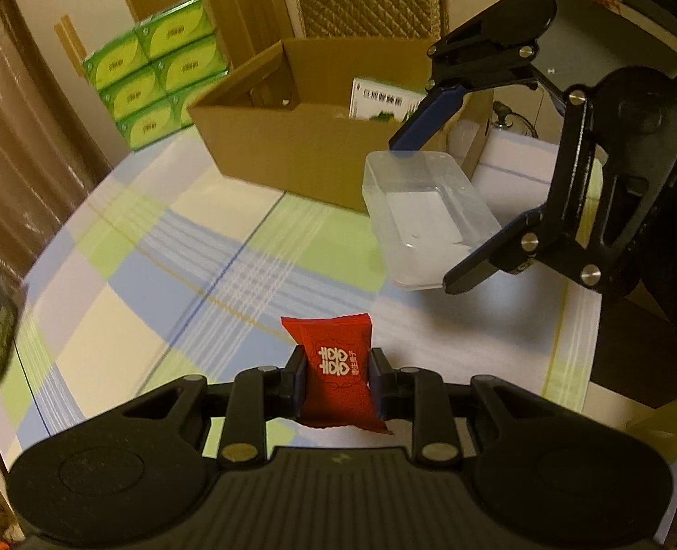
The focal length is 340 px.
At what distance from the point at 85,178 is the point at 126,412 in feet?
5.003

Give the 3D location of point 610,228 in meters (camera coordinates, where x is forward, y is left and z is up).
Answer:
(0.093, -0.098, 0.017)

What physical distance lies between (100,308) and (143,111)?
15.51 inches

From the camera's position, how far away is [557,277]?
27.8 centimetres

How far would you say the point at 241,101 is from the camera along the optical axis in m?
0.424

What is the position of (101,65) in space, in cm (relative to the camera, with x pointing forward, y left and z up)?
(41.6, 42.9, 37.7)

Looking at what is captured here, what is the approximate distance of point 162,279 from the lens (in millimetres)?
371

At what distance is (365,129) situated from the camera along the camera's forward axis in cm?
26.2

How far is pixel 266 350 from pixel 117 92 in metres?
0.565

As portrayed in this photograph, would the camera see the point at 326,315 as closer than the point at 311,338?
No

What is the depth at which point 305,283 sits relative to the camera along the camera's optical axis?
331 mm

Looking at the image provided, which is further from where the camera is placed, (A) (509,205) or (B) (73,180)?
(B) (73,180)

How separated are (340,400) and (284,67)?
1.671 feet

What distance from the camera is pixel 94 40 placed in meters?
0.541

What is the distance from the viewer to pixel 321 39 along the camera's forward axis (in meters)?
0.406

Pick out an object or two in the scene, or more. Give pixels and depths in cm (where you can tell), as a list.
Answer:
- red sweet packet (336, 347): 14.3 cm
- checked tablecloth (164, 278): 37.2 cm
- open cardboard box (301, 164): 34.5 cm
- clear plastic container (393, 255)

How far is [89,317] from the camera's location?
0.361m

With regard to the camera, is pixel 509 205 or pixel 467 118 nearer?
pixel 467 118
